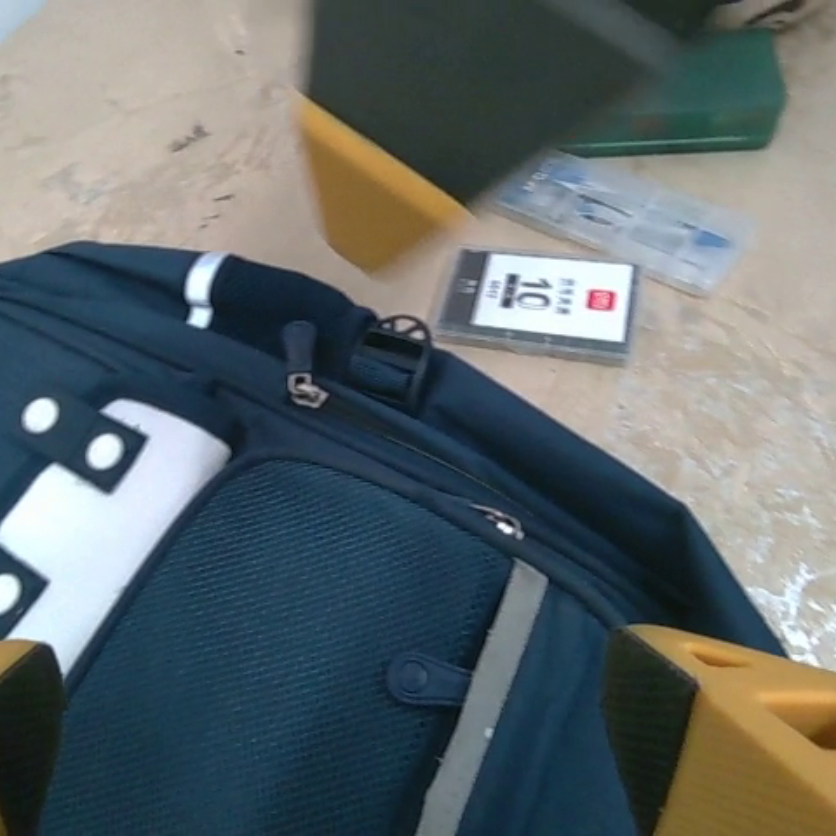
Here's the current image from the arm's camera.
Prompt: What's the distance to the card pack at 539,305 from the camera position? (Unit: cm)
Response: It's about 31.3 centimeters away.

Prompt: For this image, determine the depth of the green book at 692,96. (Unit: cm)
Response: Around 34.6 centimeters.

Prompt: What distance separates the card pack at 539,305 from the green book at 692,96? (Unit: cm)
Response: 14.9 centimeters

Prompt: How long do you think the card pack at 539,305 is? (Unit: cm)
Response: About 8.5 centimeters.

